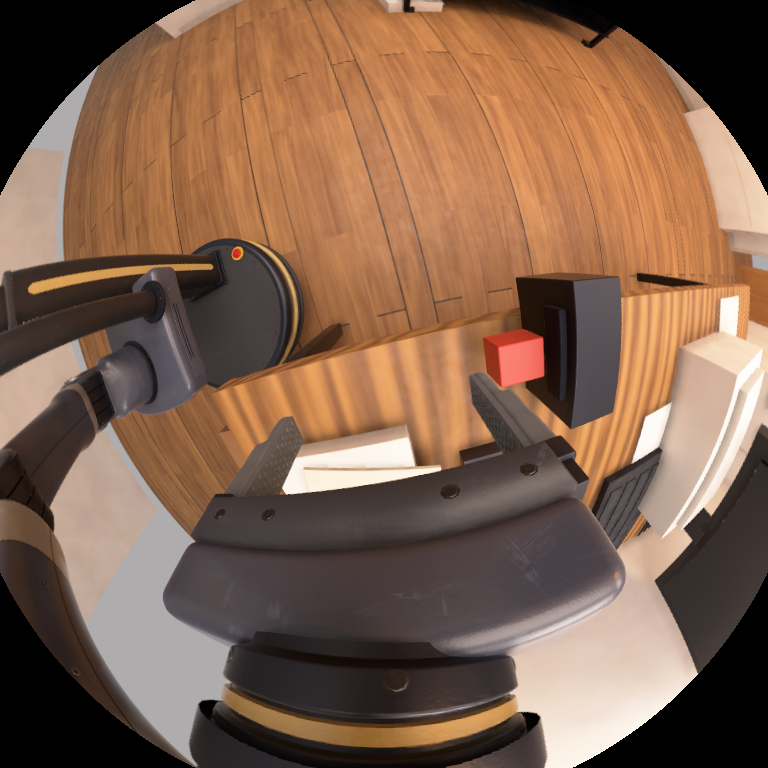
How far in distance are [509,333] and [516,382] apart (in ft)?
0.189

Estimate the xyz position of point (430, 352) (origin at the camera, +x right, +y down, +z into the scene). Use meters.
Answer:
(0.060, -0.040, 0.325)

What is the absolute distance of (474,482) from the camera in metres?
0.057

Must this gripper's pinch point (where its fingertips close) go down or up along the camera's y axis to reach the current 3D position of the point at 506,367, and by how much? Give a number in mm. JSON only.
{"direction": "up", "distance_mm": 33}

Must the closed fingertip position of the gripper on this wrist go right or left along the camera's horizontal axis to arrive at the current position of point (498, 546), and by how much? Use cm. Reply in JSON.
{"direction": "right", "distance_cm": 2.4}

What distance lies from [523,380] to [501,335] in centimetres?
5.6

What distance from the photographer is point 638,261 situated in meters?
0.838

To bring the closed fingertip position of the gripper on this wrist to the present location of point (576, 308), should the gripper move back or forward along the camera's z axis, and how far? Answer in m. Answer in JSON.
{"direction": "forward", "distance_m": 0.027}

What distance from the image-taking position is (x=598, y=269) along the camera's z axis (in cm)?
89.3

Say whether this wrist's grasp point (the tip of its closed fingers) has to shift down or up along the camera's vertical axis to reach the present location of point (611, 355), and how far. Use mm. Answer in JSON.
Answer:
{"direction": "up", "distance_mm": 46}

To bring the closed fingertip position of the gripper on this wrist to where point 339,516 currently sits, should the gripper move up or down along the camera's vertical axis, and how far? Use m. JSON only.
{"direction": "down", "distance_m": 0.017}

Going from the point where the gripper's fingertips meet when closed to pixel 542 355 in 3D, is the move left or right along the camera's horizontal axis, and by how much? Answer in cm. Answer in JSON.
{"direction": "right", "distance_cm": 16.8}

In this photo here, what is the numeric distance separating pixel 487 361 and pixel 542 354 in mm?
64

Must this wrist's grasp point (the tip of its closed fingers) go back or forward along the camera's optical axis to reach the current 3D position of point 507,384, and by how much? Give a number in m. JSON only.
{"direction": "forward", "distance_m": 0.091}

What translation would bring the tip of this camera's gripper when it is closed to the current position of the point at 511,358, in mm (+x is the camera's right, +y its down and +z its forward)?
(129, -42, 80)

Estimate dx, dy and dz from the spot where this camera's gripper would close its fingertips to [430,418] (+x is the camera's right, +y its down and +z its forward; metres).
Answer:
(0.068, 0.033, 0.207)

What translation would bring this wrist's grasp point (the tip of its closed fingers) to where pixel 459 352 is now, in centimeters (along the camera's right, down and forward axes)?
(10.0, -5.7, 16.9)

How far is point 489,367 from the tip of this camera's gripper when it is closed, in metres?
0.172

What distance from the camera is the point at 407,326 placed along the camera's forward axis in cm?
104.4

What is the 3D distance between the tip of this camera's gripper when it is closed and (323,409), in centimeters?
22.0
